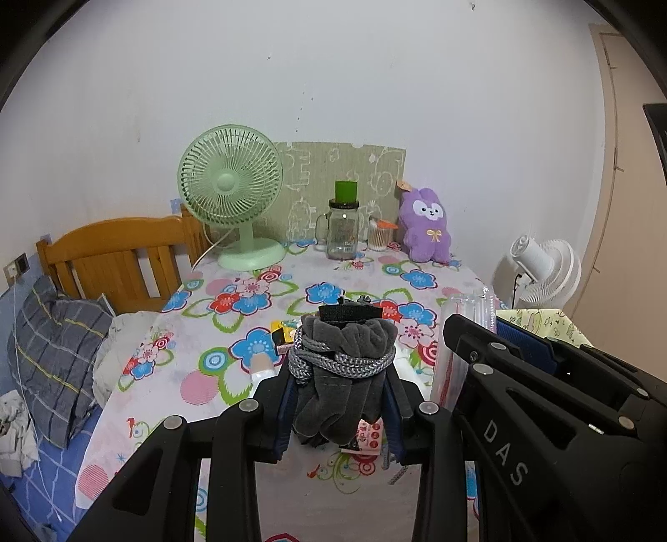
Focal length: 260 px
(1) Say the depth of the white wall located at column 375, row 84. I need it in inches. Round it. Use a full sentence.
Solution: From the lens, the white wall located at column 375, row 84 is about 20 inches away.
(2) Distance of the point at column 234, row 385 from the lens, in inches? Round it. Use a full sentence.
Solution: The distance from the camera to the point at column 234, row 385 comes out to 12 inches.
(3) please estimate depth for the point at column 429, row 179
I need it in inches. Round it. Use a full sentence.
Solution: Along the camera's viewing axis, the point at column 429, row 179 is 27 inches out.
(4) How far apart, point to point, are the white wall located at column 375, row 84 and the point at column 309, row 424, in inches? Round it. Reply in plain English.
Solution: Straight-line distance, the white wall located at column 375, row 84 to the point at column 309, row 424: 30 inches.
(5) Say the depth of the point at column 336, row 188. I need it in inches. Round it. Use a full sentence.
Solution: The point at column 336, row 188 sits 22 inches from the camera.
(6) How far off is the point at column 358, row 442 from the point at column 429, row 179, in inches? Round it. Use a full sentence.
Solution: distance from the point at column 429, row 179 to the point at column 358, row 442 is roughly 28 inches
